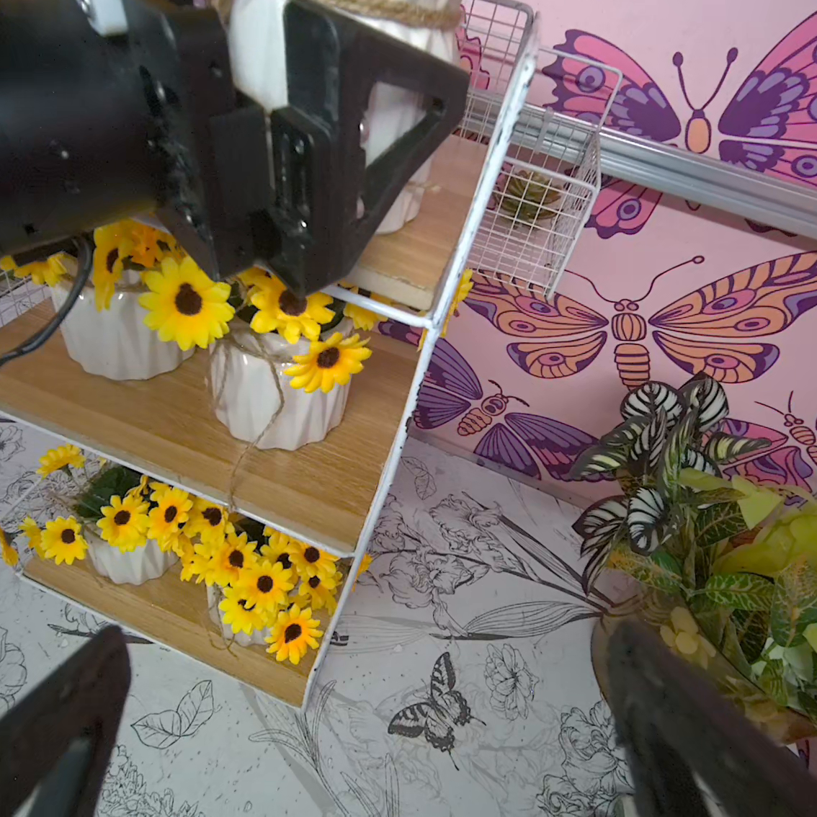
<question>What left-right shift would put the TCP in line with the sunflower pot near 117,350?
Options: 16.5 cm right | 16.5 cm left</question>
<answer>16.5 cm left</answer>
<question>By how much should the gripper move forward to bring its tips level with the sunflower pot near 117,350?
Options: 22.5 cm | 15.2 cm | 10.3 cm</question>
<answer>22.5 cm</answer>
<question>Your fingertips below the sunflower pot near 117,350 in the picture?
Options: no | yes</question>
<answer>yes</answer>
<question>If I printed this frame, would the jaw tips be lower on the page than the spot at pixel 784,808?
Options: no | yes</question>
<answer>no</answer>
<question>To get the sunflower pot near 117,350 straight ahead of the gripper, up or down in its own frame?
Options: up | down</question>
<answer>down</answer>
